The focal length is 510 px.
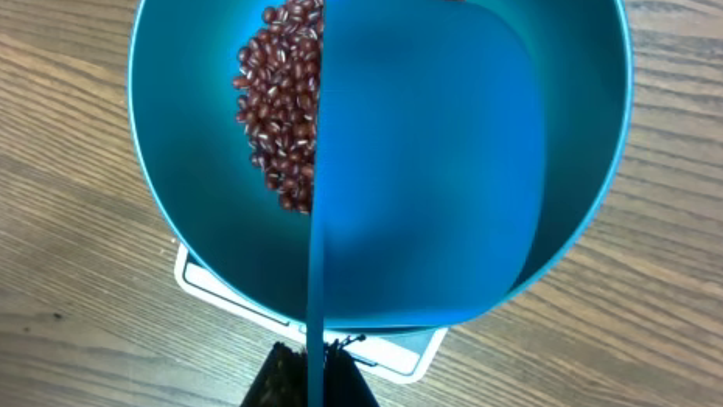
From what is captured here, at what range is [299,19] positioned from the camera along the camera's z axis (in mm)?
213

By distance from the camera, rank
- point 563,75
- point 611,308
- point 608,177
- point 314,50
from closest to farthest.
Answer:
point 608,177 → point 563,75 → point 314,50 → point 611,308

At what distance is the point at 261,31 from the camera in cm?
21.7

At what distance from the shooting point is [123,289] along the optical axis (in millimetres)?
308

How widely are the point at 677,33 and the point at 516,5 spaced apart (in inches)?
3.85

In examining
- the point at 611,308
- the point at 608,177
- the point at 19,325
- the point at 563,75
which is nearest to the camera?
the point at 608,177

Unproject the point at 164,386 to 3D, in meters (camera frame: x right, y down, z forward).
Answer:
(-0.128, 0.119, 0.321)

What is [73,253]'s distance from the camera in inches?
12.07

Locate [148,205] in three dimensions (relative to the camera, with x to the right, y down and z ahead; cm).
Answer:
(-12.8, 0.1, 29.3)

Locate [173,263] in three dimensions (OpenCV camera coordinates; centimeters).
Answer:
(-11.4, 3.6, 29.9)

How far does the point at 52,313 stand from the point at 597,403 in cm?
33.7

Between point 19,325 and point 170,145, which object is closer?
point 170,145

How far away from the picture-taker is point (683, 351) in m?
0.28

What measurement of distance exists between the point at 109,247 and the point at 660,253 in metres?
0.31

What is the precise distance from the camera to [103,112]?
0.28m

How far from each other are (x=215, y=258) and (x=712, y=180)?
9.32 inches

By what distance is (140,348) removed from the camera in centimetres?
31.6

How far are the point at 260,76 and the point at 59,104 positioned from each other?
150 millimetres

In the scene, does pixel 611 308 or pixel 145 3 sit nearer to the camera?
pixel 145 3

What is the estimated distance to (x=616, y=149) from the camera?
0.16 m

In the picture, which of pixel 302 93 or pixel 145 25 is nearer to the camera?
pixel 145 25

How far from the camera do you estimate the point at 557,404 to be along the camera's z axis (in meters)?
0.29

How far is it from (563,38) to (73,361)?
343 mm
